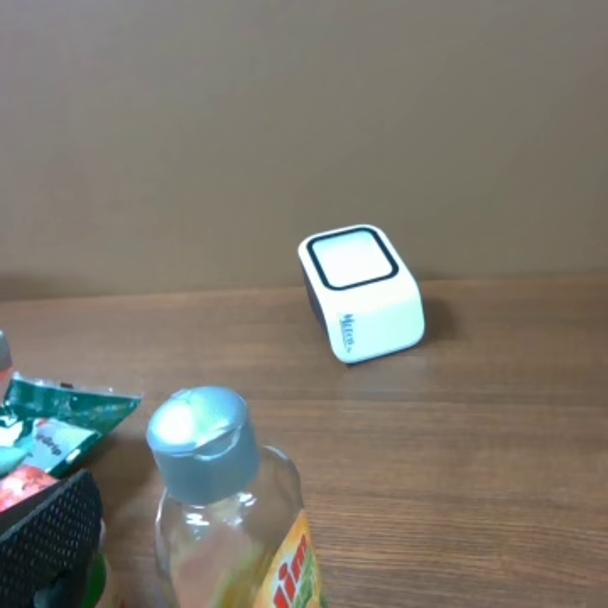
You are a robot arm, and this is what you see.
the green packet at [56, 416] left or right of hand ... left
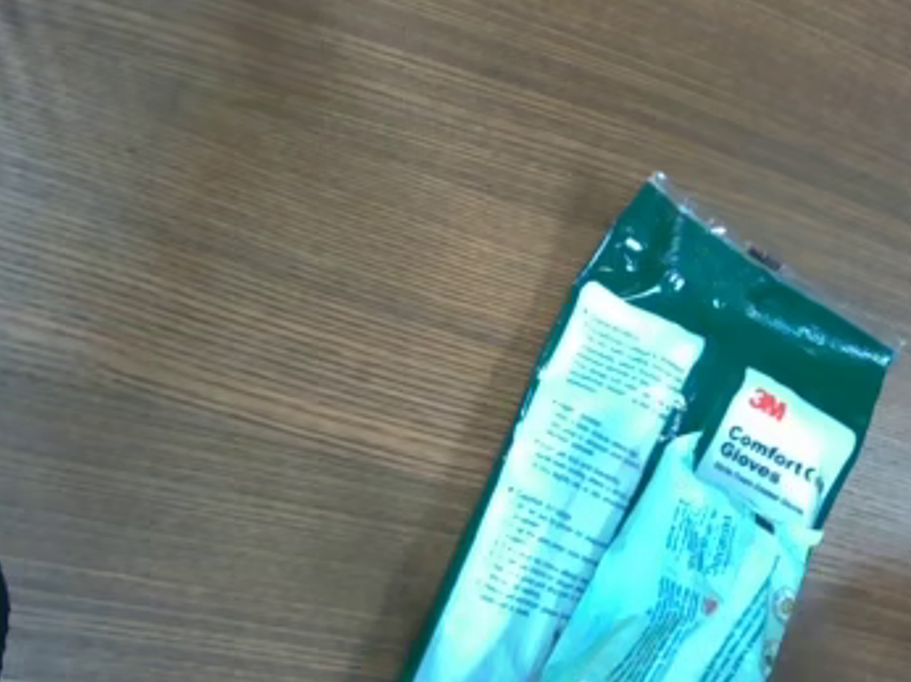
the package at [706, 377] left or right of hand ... right
